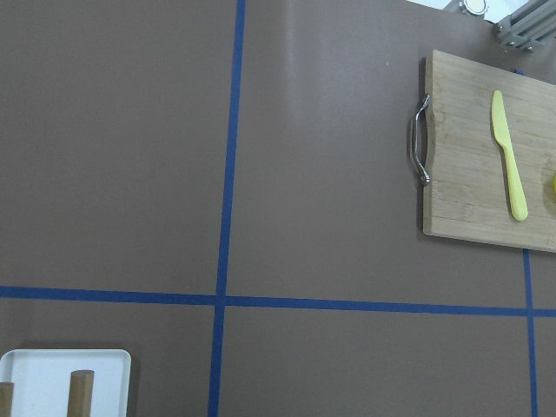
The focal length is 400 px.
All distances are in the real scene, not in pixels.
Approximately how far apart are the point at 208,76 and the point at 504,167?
1.267ft

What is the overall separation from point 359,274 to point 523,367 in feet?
0.821

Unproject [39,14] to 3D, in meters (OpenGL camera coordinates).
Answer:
(-0.238, 0.196, -0.400)

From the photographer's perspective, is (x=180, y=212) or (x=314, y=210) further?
(x=314, y=210)

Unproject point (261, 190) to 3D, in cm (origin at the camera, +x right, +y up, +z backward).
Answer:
(-1.8, 2.2, -43.9)

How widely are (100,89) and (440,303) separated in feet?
1.463

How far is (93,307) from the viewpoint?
1.230ft

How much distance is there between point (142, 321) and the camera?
1.265ft

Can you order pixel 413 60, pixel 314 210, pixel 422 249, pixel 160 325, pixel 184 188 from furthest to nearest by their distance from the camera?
pixel 413 60
pixel 422 249
pixel 314 210
pixel 184 188
pixel 160 325

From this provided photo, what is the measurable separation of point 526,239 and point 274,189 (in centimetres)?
33.4

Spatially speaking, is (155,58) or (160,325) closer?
(160,325)

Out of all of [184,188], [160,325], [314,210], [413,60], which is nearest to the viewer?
[160,325]

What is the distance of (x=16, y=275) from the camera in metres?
0.361

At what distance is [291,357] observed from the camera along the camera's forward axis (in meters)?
0.421

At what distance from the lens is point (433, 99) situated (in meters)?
0.505

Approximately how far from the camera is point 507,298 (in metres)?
0.510

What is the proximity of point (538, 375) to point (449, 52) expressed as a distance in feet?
1.424

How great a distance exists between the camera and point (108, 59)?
41.3 centimetres

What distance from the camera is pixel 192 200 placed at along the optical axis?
416 millimetres

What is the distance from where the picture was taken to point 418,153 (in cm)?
50.2

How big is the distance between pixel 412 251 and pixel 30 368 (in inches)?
16.04

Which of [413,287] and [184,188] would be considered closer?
[184,188]

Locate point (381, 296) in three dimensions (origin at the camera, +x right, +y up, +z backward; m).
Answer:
(0.118, -0.098, -0.461)
